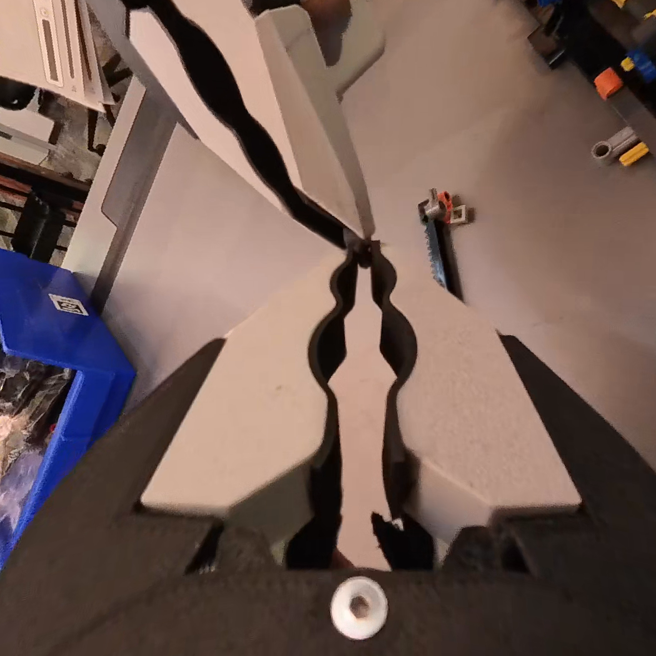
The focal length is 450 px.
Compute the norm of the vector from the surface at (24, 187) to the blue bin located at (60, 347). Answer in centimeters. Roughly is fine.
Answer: 190 centimeters.
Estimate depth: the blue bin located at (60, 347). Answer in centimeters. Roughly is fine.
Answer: 39 centimeters.
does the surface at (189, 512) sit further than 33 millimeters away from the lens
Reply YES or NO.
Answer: YES.
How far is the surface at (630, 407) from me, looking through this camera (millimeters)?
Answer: 158 millimeters.
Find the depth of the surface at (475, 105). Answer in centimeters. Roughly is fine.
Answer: 22 centimeters.
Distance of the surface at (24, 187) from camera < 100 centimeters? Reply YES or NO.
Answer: NO.
